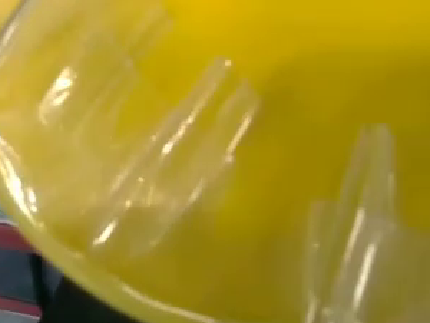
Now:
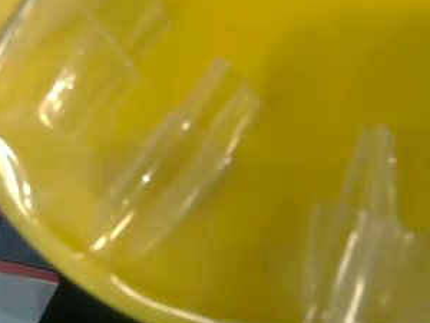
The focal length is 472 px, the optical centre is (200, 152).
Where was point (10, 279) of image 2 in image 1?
out of view
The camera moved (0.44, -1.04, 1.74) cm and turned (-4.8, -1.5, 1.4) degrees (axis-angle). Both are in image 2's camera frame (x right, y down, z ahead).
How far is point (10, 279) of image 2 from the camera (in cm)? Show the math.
Same point in image 1: out of view, so can't triangulate
Estimated depth ≈ 117.1 cm
